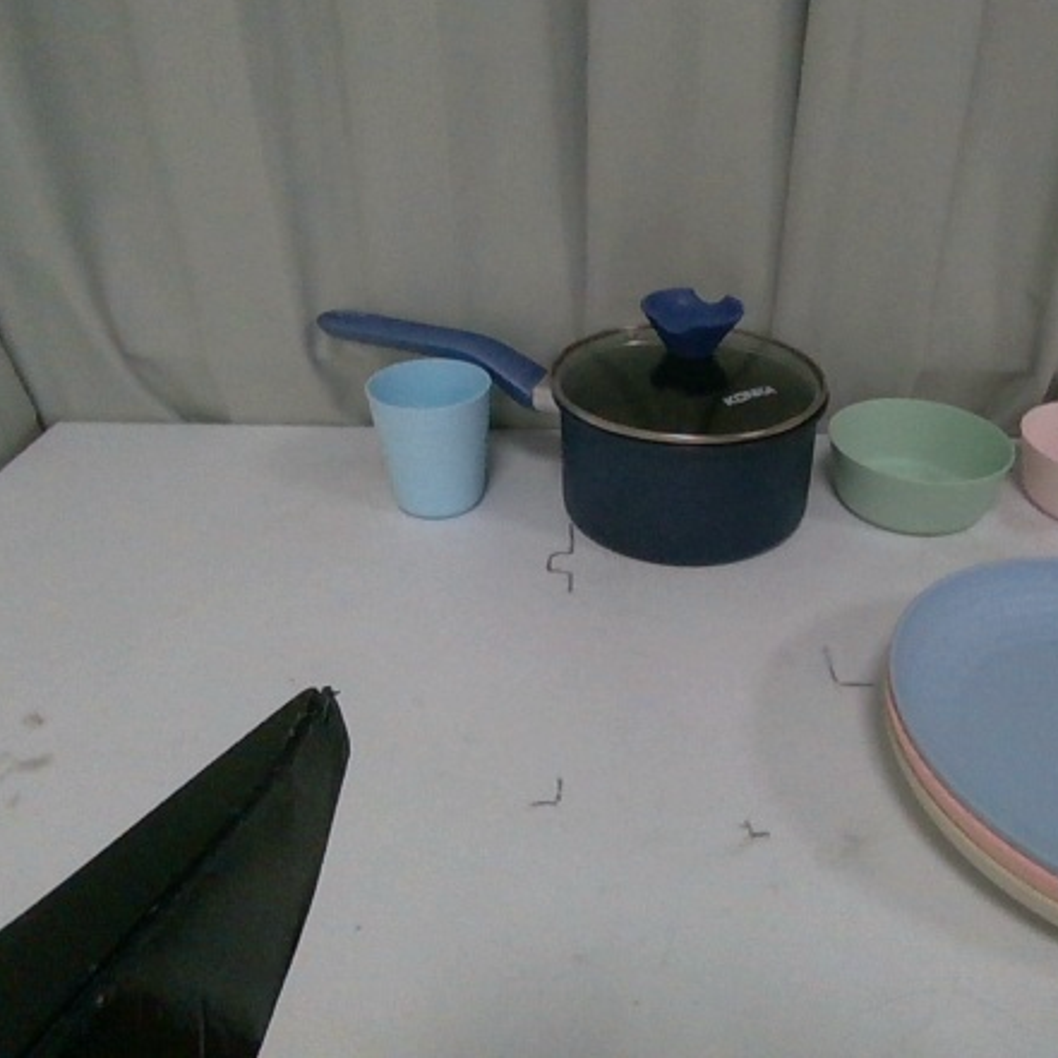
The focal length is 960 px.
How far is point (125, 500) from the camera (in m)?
0.628
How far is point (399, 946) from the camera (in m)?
0.356
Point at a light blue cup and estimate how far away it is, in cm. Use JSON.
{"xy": [428, 404], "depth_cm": 62.0}
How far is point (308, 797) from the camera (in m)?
0.091
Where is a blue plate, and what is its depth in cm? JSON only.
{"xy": [1020, 660], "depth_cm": 48.1}
